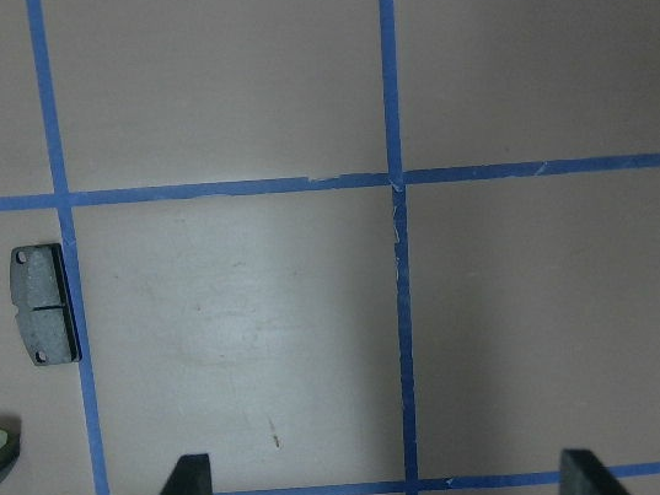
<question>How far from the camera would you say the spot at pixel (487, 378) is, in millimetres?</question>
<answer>430</answer>
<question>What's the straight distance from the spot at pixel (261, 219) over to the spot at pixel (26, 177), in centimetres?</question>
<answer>16.9</answer>
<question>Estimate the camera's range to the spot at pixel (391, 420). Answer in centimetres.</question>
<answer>43.5</answer>
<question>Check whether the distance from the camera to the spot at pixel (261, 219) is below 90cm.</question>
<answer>yes</answer>
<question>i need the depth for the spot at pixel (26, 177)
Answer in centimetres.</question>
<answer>41.0</answer>
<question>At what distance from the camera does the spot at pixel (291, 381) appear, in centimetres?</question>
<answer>43.1</answer>
